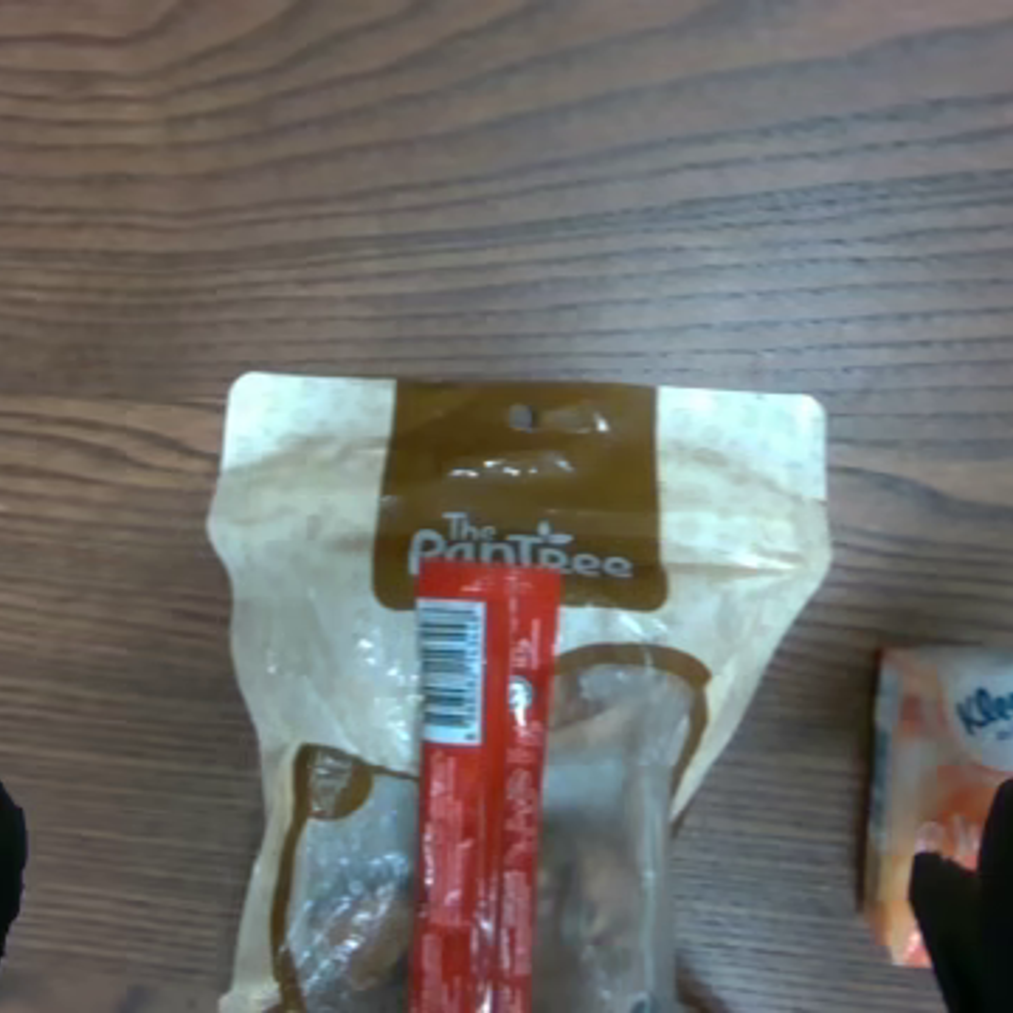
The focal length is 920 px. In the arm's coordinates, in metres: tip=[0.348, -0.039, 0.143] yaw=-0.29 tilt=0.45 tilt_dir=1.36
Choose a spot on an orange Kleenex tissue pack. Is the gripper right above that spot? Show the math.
Orange Kleenex tissue pack: at (989, 716)
Where the gripper would land: (504, 651)
Offset right in the image ≈ 0.114 m
Offset up in the image ≈ -0.016 m
Image right, in the arm's axes = (cos(yaw), sin(yaw)) = (cos(-0.29), sin(-0.29)) = (0.958, -0.286)
Image up, in the arm's axes = (-sin(yaw), cos(yaw)) = (0.286, 0.958)
Move = offset right × image right + offset up × image up = 0.114 × (0.958, -0.286) + (-0.016) × (0.286, 0.958) = (0.105, -0.048) m
Goal = tip + move = (0.348, -0.039) + (0.105, -0.048) = (0.453, -0.087) m
Distance to move = √(0.105² + (-0.048)²) = 0.115 m
Lined up (within 0.02 m)? 0.115 ≥ 0.02, so no
